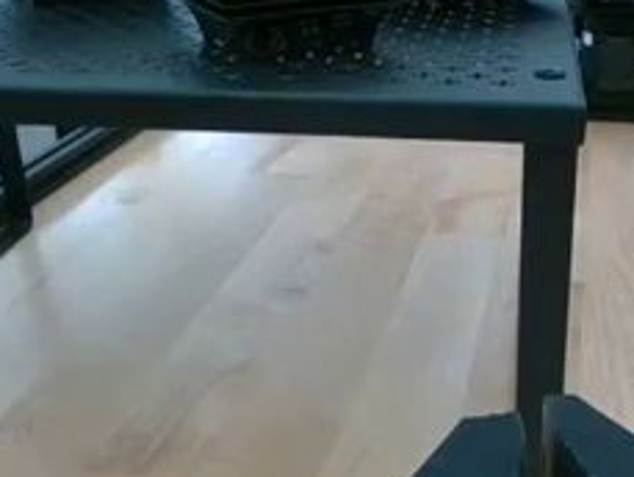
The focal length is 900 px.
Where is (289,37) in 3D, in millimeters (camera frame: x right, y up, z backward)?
(-8, 65, -299)

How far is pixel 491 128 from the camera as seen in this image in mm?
246

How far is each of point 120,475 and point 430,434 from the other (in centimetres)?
12.6

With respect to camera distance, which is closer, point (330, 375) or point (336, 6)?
point (336, 6)

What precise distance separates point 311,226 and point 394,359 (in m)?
0.161

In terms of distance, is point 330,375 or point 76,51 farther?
point 330,375

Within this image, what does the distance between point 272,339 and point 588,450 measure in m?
0.370

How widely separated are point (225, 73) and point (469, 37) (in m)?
0.090

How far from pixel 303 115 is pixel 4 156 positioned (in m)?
0.392

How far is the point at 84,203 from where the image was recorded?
62.5cm

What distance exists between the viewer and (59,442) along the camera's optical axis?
0.389 meters

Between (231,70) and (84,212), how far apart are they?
0.359m

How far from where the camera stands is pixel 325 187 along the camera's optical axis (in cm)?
62.4

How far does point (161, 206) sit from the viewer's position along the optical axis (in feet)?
2.007

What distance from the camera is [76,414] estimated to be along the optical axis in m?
0.407

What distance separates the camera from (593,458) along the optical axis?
83mm

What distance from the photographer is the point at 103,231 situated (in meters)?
0.584

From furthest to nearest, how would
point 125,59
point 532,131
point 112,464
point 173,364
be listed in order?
point 173,364
point 112,464
point 125,59
point 532,131

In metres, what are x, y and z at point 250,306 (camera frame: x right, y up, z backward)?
(-0.034, -0.036, -0.482)

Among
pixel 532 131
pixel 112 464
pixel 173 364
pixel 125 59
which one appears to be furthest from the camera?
pixel 173 364

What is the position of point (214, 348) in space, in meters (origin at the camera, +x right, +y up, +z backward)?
(-0.049, -0.054, -0.447)

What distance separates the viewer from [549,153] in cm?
24.8

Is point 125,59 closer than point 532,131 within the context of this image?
No
